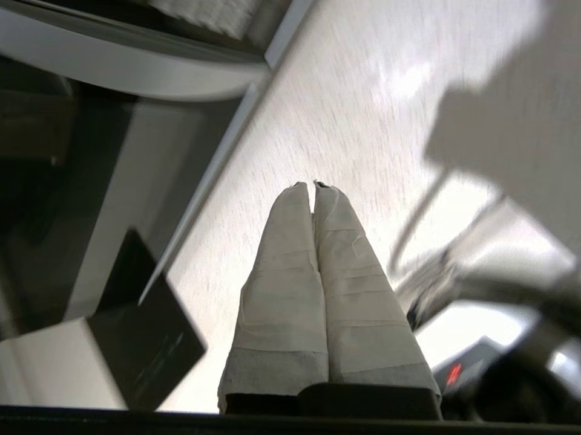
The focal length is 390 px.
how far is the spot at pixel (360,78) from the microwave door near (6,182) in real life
286 mm
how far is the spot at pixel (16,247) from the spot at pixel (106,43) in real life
212 mm
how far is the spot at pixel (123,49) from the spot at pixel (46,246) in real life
217 mm
